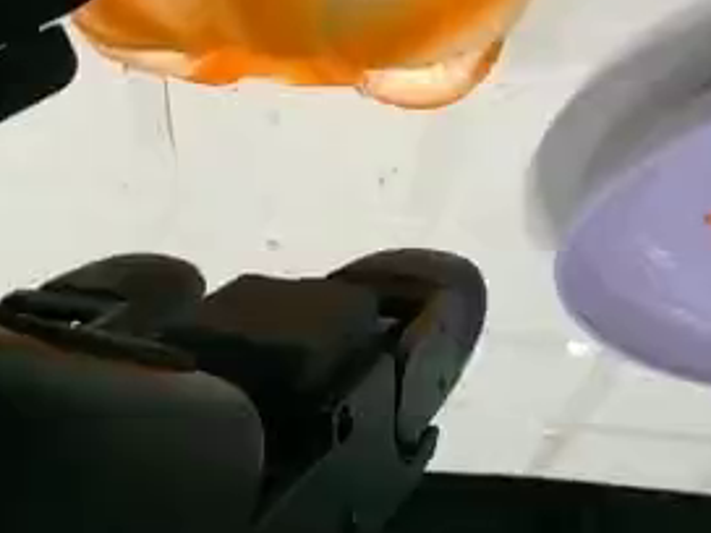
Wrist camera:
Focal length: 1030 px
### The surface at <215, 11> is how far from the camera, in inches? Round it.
8 inches.

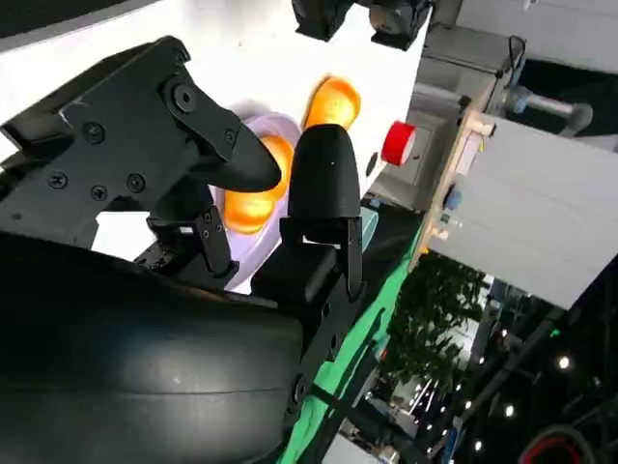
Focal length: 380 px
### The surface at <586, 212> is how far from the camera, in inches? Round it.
85 inches.

